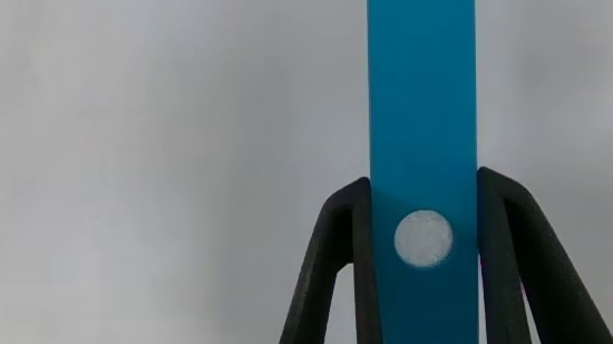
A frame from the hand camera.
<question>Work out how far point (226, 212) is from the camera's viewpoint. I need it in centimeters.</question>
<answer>17.5 centimeters</answer>
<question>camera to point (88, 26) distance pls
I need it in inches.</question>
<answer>7.1 inches</answer>
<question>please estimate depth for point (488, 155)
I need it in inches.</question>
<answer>6.9 inches</answer>
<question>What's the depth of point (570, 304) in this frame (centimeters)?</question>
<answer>9.9 centimeters</answer>
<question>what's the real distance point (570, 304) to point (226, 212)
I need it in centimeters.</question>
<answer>9.5 centimeters</answer>
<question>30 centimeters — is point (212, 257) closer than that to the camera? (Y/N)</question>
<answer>Y</answer>
